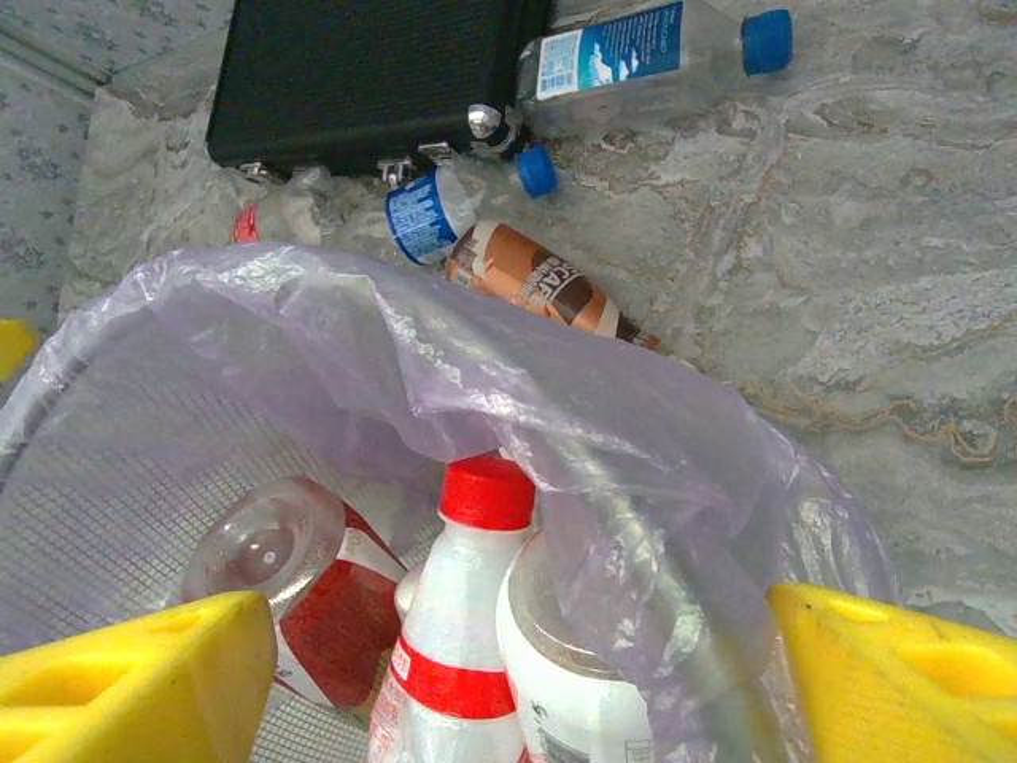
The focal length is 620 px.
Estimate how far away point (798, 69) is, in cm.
36.3
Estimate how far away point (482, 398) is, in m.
0.11
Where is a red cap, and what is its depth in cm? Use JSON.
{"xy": [488, 493], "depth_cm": 19.3}
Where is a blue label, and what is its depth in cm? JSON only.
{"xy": [421, 231], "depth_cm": 41.8}
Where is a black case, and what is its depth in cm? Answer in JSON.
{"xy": [344, 86], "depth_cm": 45.8}
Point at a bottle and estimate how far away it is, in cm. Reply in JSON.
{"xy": [661, 62], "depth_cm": 34.7}
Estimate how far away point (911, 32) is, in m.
0.34
